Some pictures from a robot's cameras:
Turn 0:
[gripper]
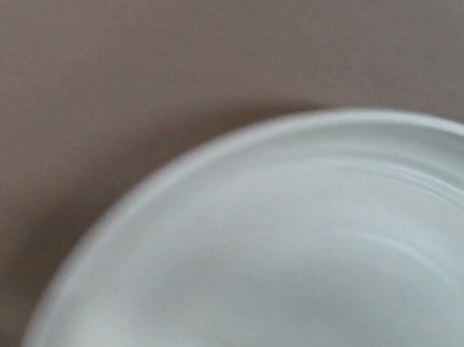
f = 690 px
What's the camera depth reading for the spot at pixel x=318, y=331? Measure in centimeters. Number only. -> 23.0
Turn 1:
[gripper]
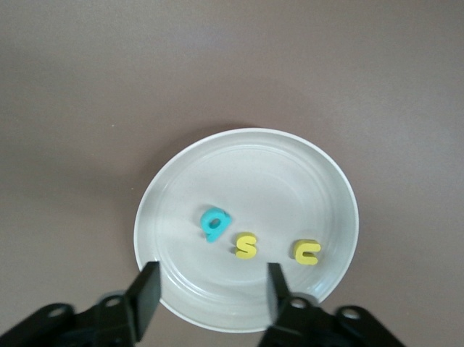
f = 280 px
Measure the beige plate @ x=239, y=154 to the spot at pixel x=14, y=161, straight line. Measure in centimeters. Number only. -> 18.9
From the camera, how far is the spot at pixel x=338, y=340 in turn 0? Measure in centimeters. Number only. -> 23.2
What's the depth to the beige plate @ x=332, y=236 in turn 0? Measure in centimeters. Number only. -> 22.5
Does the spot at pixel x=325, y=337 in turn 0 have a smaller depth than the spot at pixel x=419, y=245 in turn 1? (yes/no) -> yes
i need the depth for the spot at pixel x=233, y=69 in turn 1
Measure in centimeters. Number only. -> 23.1
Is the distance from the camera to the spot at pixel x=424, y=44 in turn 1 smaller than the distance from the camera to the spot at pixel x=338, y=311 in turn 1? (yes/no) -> no
